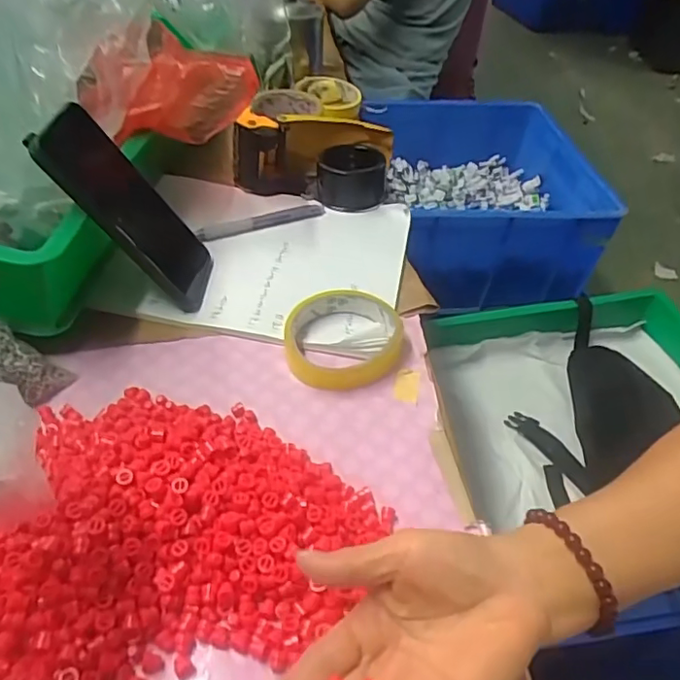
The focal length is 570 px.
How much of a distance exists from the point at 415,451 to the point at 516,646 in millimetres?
158

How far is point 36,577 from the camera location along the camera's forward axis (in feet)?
0.99

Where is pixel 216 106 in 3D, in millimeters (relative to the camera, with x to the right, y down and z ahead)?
(-114, -215, 527)

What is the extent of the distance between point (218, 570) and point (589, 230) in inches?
35.08

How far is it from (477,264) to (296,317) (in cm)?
62.3

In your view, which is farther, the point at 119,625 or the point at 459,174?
the point at 459,174

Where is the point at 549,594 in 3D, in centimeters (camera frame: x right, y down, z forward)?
(9.9, 12.0, 27.1)

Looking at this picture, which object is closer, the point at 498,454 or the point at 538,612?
the point at 538,612

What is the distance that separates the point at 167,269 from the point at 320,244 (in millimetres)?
169

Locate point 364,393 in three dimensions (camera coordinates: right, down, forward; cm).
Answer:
(1.9, 4.1, 43.2)

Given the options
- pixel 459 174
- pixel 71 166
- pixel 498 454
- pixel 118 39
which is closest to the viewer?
pixel 71 166

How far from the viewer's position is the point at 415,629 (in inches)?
10.73

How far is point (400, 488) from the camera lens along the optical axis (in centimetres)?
37.9

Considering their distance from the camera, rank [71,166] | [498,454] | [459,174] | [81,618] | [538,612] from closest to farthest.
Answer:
1. [538,612]
2. [81,618]
3. [71,166]
4. [498,454]
5. [459,174]

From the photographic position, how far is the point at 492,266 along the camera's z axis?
39.86 inches

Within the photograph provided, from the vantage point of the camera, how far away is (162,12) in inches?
27.18

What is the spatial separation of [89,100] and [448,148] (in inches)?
35.95

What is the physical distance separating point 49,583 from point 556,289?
1006 millimetres

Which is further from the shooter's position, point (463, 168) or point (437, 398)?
point (463, 168)

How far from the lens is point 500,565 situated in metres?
0.27

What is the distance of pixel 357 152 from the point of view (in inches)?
25.53

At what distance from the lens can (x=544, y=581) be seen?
0.27 metres

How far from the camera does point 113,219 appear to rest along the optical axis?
1.466 feet
